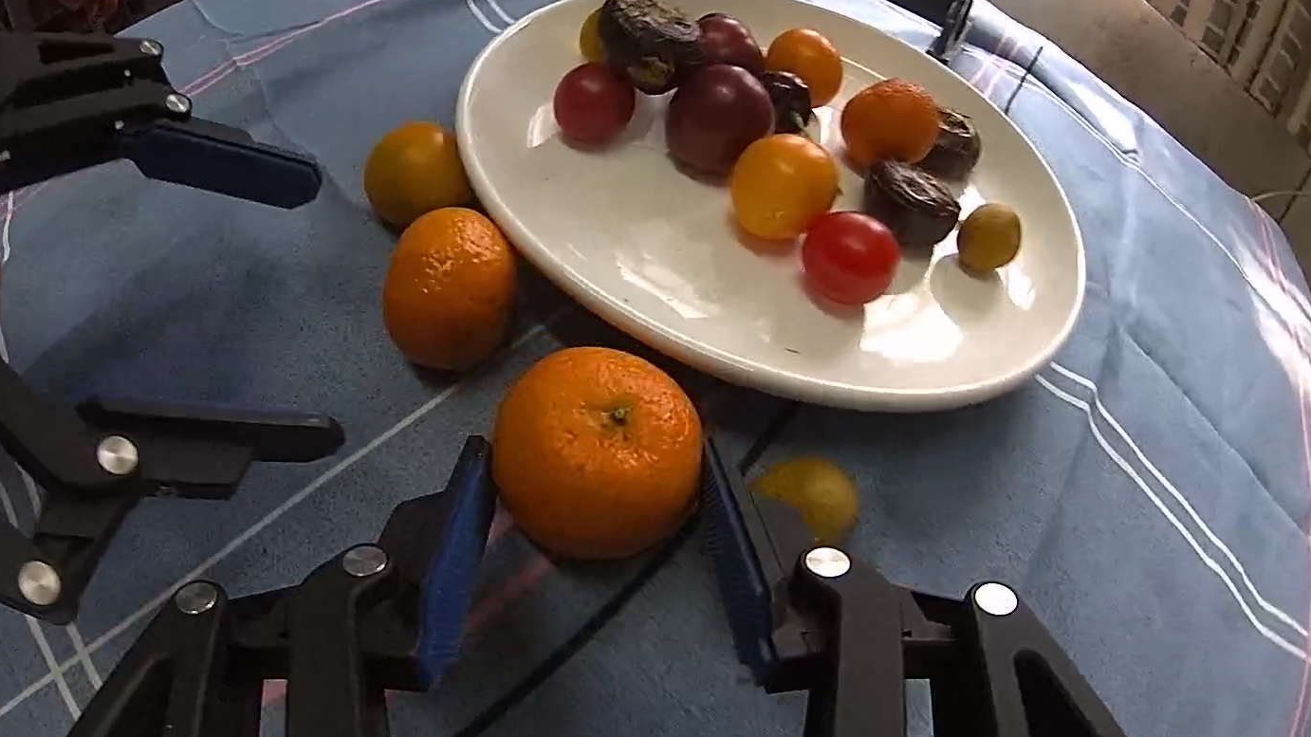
> How far back from the lens is the small yellow fruit at [992, 233]? Use centimeters.
18.2
> depth check: the white plate vs the big orange at [597, 434], which is farther
white plate
> Let's figure out how wide the big orange at [597, 434] is. Use centimeters.
4.1
